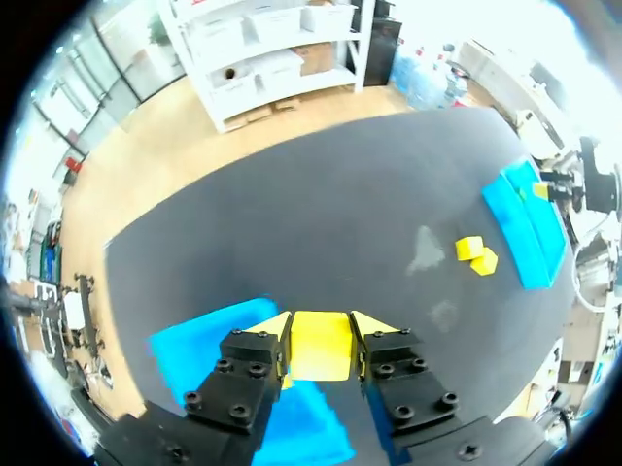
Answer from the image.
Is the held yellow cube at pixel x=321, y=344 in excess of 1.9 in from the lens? Yes
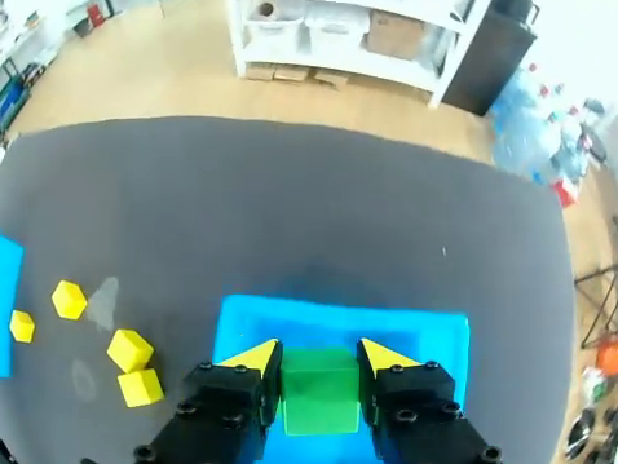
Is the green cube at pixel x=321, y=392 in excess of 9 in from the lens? No
